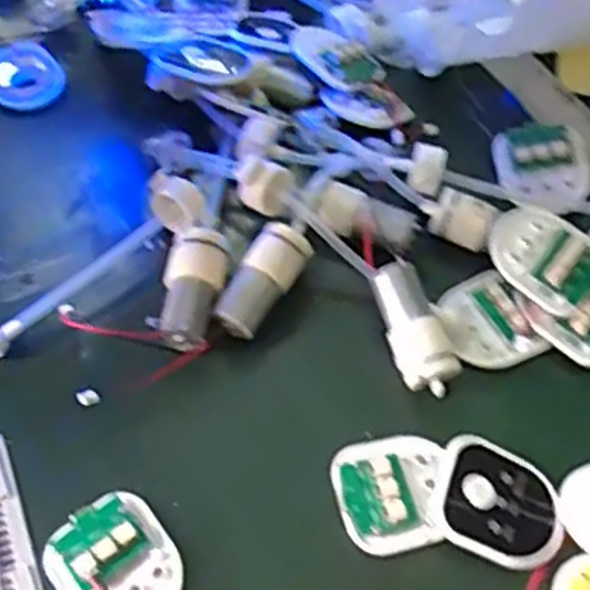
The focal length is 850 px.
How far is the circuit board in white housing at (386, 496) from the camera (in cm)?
39.1
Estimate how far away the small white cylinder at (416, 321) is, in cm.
42.5
